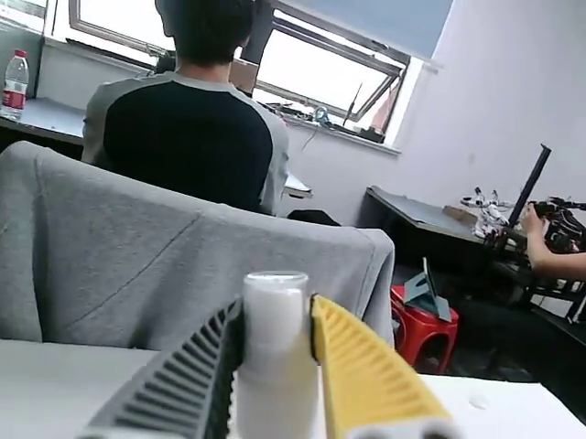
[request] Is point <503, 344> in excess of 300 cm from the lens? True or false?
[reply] False.
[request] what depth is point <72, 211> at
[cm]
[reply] 41.4 cm.
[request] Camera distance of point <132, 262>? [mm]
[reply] 437 mm.
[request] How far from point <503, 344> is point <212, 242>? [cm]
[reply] 163.5 cm.
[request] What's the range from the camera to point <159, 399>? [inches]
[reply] 3.2 in.
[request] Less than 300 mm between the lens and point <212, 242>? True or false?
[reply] False.
